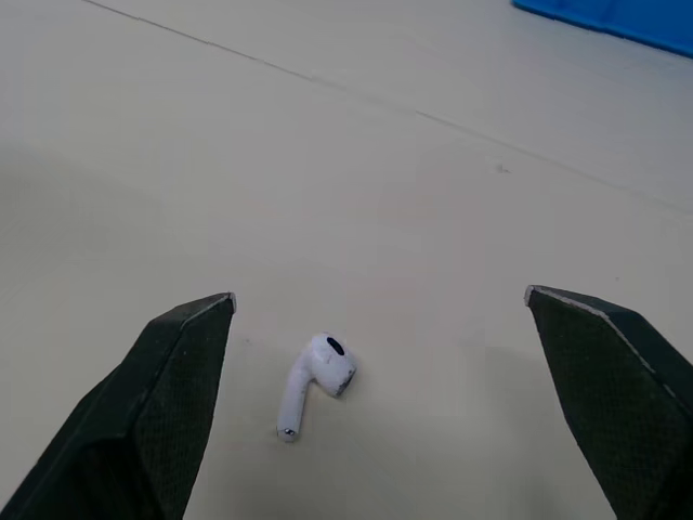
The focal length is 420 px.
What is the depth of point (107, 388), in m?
0.061
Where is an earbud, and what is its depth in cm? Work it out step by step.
Pixel: (326, 363)
Edges: (277, 430), (342, 346)
Apparent span = sqrt((342 - 277)^2 + (430 - 346)^2) = 106 px
True span: about 3.1 cm
Depth = focal length * true span / apparent span = 420 * 3.1 / 106 = 12.3 cm
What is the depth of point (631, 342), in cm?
6.7
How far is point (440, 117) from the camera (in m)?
0.235
